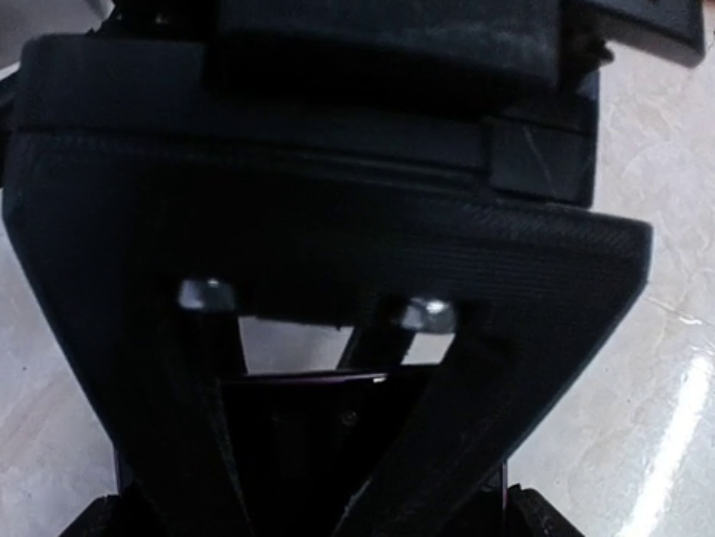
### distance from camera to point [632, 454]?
It's about 6.4in away.

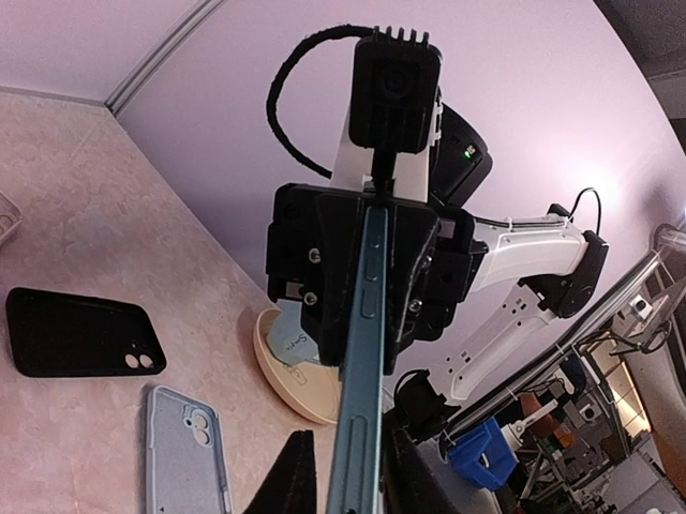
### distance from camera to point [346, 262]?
It's about 5.3in away.

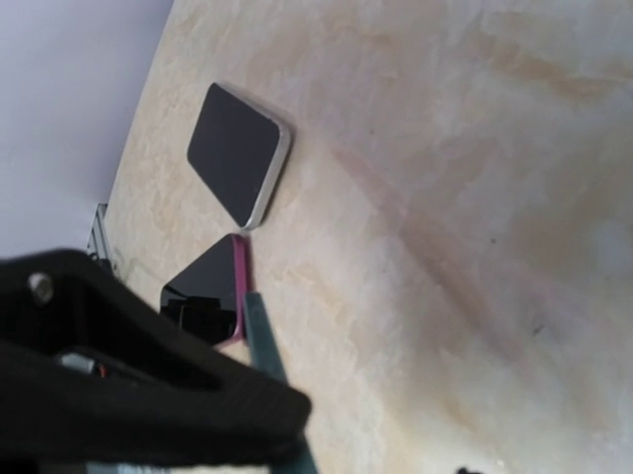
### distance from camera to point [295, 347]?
It's about 10.7in away.

